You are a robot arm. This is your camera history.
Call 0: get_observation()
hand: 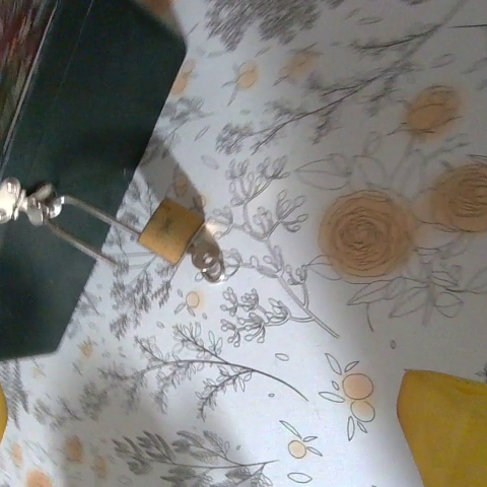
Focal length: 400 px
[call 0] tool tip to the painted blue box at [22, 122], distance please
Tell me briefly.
About 6.1 in straight-line.
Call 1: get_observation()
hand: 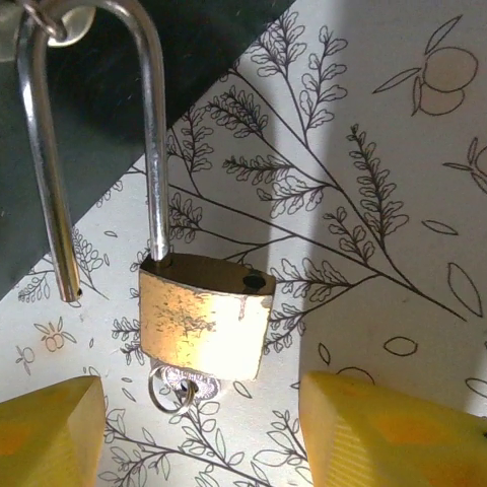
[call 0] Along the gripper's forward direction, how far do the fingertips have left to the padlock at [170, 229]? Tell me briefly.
Around 4.9 in forward.
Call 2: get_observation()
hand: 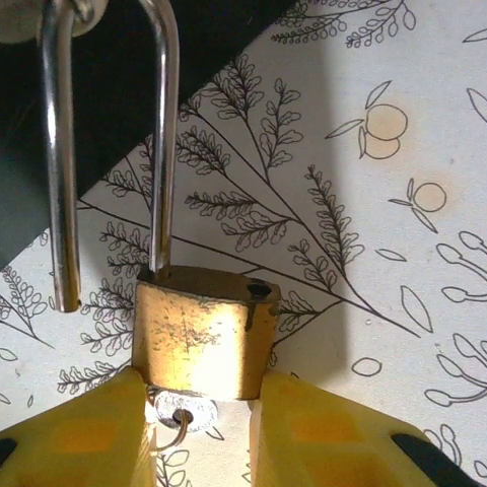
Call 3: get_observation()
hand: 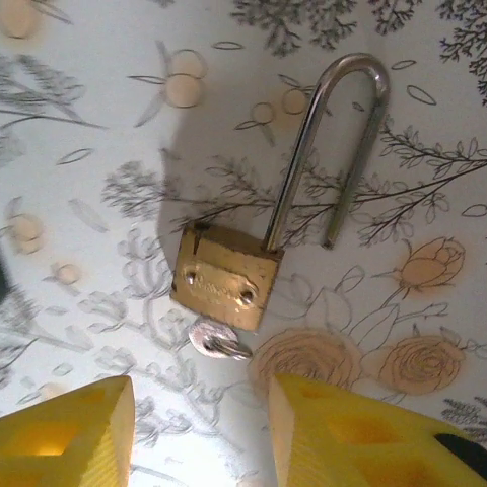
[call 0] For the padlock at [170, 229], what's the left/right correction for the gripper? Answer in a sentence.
It comes to 0.5 in to the left.
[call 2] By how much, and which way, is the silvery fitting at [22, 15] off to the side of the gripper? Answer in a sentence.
My estimate is 1.1 in to the left.
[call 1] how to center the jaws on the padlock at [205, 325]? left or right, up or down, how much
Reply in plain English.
0.0 in to the right and 0.8 in up, then it's aligned.
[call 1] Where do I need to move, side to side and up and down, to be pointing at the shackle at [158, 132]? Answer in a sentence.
Correction is 0.3 in to the left and 2.3 in up.
